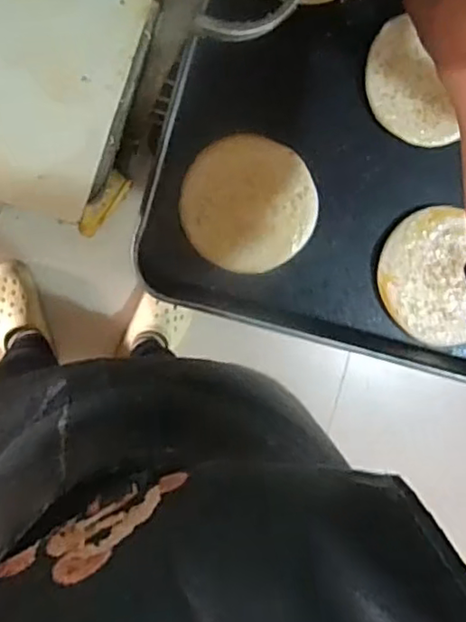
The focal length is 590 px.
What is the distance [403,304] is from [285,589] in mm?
377

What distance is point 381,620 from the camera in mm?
212

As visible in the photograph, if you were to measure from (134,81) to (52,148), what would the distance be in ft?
0.23

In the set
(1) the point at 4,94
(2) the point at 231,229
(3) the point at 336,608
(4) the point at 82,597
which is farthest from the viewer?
(2) the point at 231,229

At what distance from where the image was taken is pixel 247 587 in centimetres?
23.1

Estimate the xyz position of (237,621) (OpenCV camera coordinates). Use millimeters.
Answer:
(-1, 97, 223)

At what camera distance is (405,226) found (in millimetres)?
555

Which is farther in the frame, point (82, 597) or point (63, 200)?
point (63, 200)

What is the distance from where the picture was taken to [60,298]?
120.3 cm

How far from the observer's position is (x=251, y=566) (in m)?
0.24

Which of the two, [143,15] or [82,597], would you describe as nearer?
[82,597]

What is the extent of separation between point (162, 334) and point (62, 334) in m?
0.21

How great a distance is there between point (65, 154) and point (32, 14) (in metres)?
0.10

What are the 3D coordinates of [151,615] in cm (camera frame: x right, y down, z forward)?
(-3.0, 10.0, 23.0)

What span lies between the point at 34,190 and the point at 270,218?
22.4 centimetres

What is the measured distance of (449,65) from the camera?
400 mm

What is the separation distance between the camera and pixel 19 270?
115.4 centimetres

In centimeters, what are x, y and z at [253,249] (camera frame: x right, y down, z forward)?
(1.6, -5.9, 52.2)

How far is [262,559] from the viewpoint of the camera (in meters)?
0.24

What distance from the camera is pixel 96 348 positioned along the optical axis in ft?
4.06

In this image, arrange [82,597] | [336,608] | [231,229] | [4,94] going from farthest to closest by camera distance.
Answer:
[231,229] → [4,94] → [82,597] → [336,608]

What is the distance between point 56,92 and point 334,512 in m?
0.29
